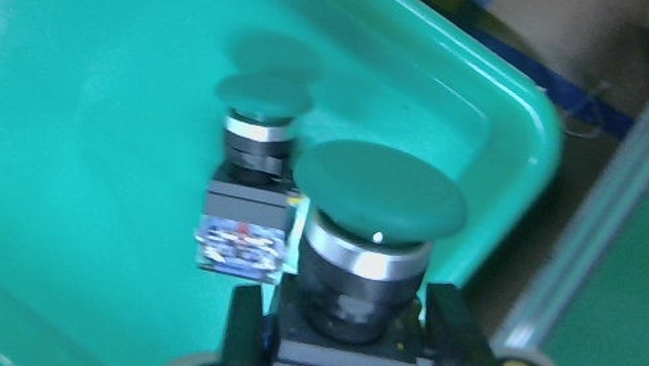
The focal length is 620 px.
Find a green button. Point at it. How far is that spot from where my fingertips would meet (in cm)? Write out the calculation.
Where the fingertips would meet: at (343, 320), depth ≈ 16.0 cm
Green button: at (379, 191), depth ≈ 13.4 cm
Forward = object depth − fingertip depth = 13.4 − 16.0 = -2.6 cm
Right of the fingertips ≈ 0.6 cm
Down from the fingertips ≈ -3.7 cm
Distance = √(forward² + right² + down²) = √((-2.6)² + 0.6² + (-3.7)²) = 4.6 cm
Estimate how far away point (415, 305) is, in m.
0.139
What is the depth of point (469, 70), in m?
0.224
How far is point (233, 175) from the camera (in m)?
0.242
